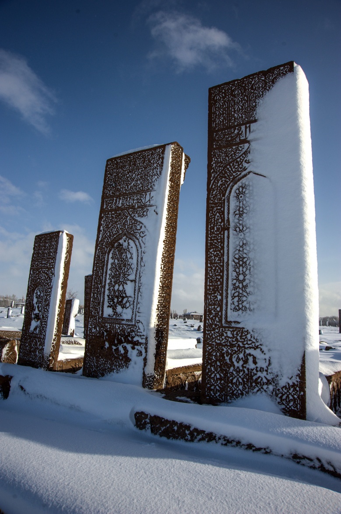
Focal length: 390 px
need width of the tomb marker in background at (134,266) 0.81 m
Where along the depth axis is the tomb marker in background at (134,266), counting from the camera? 4.06 m
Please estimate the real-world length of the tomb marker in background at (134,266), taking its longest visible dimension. 2.45 m
